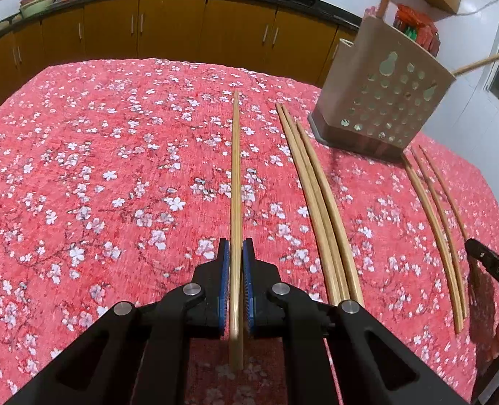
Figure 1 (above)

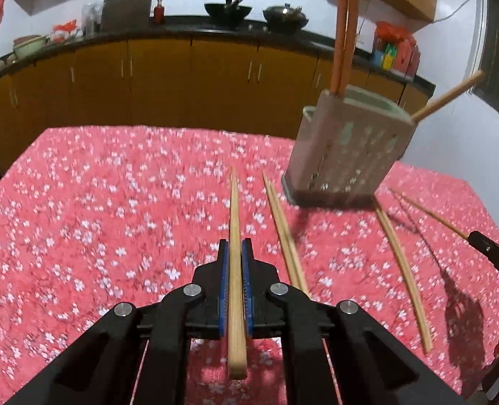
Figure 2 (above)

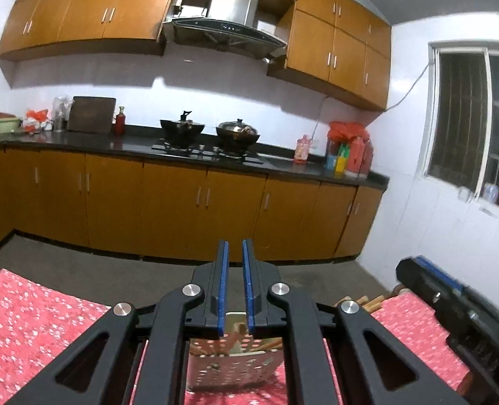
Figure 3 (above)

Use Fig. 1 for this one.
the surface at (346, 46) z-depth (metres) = 0.160
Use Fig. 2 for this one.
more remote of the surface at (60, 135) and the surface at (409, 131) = surface at (60, 135)
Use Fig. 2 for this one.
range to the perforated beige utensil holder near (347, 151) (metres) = 0.223
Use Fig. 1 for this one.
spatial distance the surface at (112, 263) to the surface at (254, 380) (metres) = 0.102
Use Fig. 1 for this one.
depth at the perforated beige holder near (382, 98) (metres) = 0.176
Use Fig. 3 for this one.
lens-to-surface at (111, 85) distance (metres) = 1.387
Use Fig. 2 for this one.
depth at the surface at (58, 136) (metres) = 0.294
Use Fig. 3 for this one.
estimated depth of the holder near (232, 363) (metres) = 0.218
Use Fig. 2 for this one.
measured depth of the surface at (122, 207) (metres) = 0.225
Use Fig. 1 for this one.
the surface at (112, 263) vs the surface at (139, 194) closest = surface at (112, 263)
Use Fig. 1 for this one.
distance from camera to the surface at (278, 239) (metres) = 0.146
